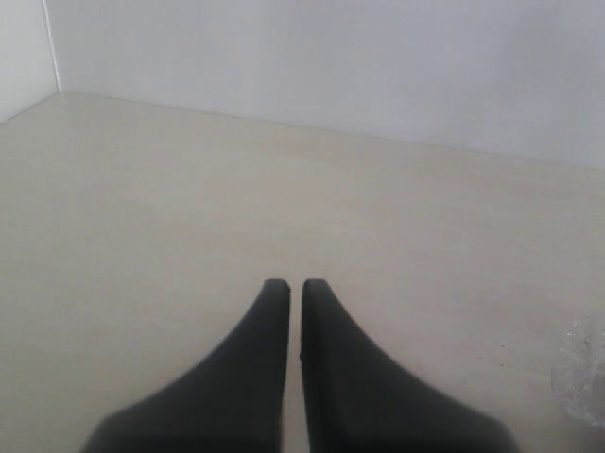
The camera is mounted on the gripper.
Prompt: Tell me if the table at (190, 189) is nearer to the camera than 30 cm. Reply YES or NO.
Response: NO.

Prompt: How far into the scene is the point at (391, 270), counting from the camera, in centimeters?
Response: That's 45.3 cm.

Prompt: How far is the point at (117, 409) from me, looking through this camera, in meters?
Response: The depth is 0.310 m.

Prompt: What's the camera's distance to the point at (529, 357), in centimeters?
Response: The point at (529, 357) sits about 37.6 cm away.

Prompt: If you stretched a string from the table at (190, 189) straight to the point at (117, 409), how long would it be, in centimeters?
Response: approx 28.5 cm

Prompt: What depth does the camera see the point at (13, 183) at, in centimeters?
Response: Roughly 53.0 cm.

